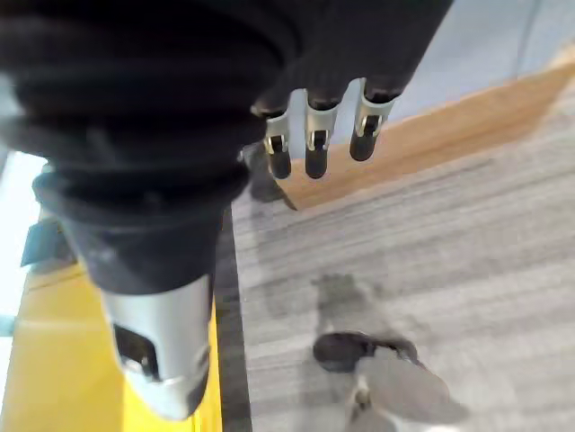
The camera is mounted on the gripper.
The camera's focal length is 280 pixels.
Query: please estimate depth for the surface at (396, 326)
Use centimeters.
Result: 49.4 cm.
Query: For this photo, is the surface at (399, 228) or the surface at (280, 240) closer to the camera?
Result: The surface at (399, 228).
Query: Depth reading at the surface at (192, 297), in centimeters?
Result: 6.6 cm.
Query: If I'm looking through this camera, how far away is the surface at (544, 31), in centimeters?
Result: 33.5 cm.
